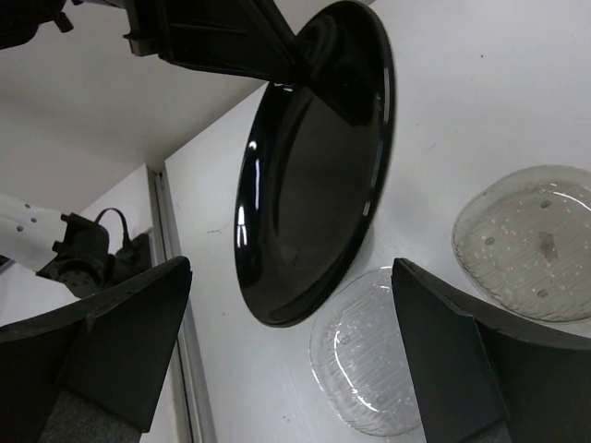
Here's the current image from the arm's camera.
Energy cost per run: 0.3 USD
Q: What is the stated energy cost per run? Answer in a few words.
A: 0.3 USD
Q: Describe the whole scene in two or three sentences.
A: A black plate is held up at an angle by a black gripper over a white tabletop. Two clear, patterned dishes lie on the table, one partly hidden behind the dark gripper finger in the foreground. At the left, part of a white and black robot arm is visible beyond the table's edge.
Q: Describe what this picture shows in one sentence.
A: A robot gripper holds a glossy black plate tilted above a white table, where two clear dishes lie.
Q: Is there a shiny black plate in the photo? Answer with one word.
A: Yes
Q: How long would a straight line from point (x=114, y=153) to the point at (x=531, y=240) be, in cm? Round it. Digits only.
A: 71
